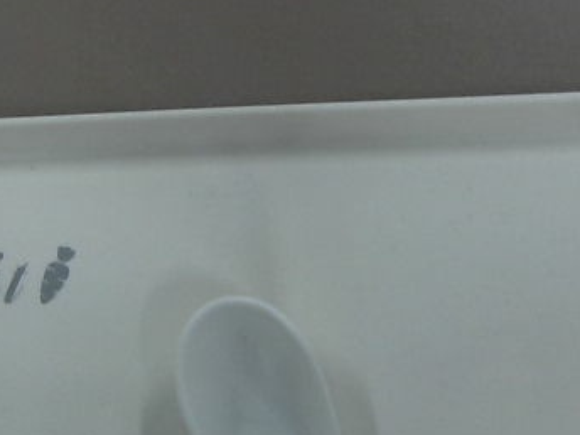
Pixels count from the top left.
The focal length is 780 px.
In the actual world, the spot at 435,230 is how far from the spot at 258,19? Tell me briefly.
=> I'd say 8.7 cm.
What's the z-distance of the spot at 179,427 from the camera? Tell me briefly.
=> Depth: 21.4 cm.
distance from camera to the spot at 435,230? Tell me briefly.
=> Close to 22.8 cm.
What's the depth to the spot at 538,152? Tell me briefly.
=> The spot at 538,152 sits about 23.4 cm away.
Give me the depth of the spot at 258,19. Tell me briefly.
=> Approximately 24.8 cm.
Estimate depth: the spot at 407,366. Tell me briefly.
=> The spot at 407,366 sits about 21.8 cm away.
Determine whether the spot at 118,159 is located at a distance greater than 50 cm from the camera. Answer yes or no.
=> No.
